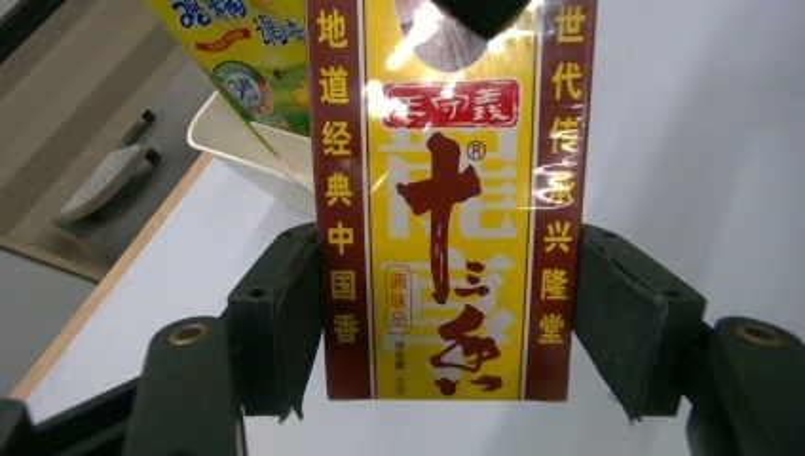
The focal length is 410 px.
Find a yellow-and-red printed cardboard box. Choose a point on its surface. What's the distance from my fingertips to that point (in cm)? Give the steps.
Where the fingertips would meet: at (438, 255), depth ≈ 11.4 cm
Yellow-and-red printed cardboard box: at (450, 109), depth ≈ 8.1 cm
Forward = object depth - fingertip depth = 8.1 - 11.4 = -3.3 cm
Right of the fingertips ≈ 0.0 cm
Down from the fingertips ≈ -3.1 cm
Straight-line distance = √(forward² + right² + down²) = √((-3.3)² + 0.0² + (-3.1)²) = 4.5 cm
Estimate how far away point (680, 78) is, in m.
0.259
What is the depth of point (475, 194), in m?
0.082
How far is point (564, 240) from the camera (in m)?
0.083
